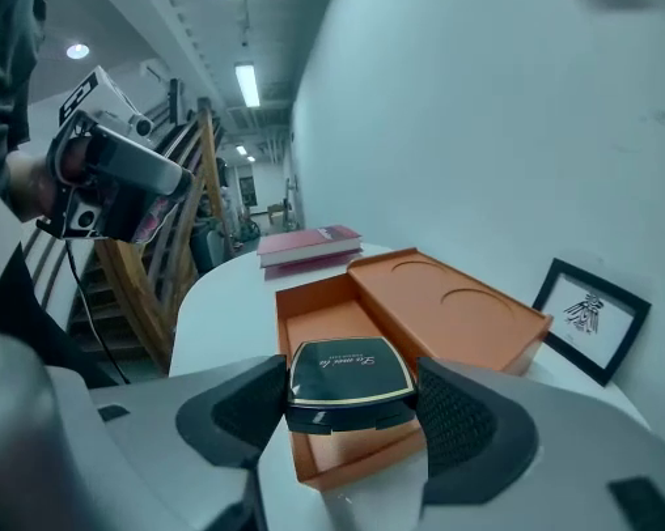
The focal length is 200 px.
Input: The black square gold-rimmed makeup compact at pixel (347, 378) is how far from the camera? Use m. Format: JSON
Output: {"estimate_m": 0.083}
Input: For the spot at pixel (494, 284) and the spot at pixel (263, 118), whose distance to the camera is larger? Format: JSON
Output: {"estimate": "spot at pixel (263, 118)"}
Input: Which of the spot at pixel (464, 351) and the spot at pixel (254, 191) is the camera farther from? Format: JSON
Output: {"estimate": "spot at pixel (254, 191)"}
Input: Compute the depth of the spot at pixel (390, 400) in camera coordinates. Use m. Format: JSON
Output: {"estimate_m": 0.072}
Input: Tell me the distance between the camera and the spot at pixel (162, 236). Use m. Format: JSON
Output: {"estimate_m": 1.216}
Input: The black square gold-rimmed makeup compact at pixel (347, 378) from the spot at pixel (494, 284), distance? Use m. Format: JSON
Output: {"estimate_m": 0.370}
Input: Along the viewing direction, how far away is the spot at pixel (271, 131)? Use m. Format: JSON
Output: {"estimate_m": 3.566}
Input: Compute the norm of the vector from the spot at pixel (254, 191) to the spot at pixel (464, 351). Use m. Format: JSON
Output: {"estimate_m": 4.584}
